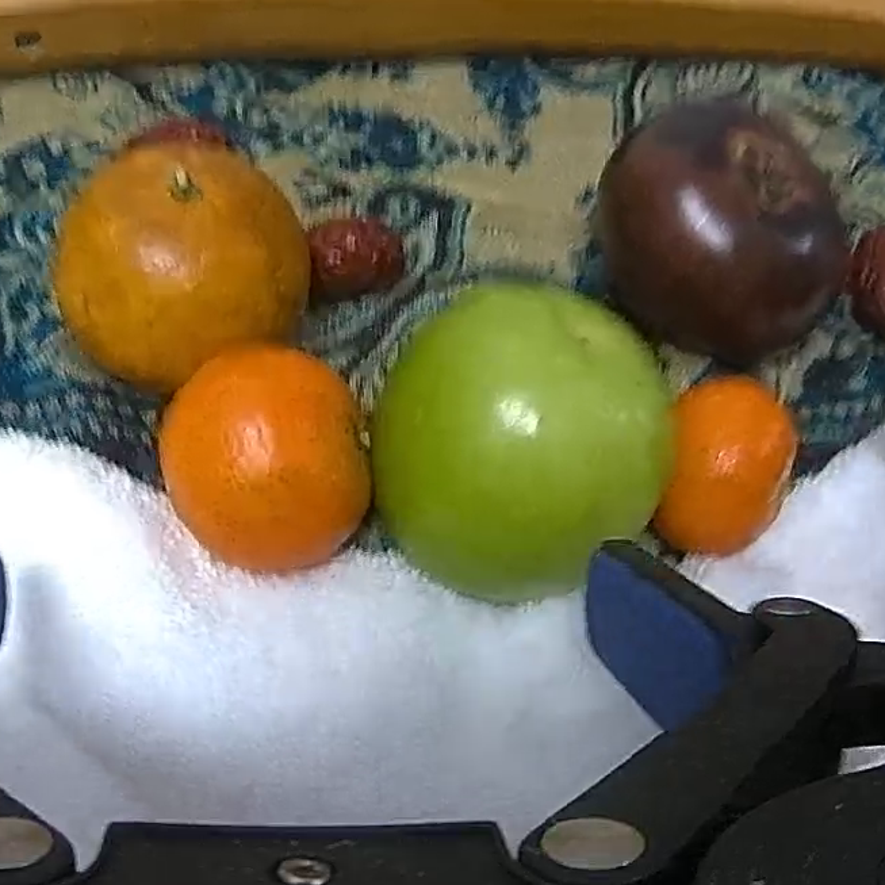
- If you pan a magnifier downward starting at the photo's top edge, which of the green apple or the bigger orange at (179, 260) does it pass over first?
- the bigger orange
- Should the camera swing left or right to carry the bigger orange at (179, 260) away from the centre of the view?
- right
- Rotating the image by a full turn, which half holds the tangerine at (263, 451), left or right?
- left
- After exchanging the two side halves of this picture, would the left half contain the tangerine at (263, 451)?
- no
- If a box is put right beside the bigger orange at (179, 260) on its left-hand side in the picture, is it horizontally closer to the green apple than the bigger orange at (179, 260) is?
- no
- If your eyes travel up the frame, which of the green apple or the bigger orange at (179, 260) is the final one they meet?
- the bigger orange
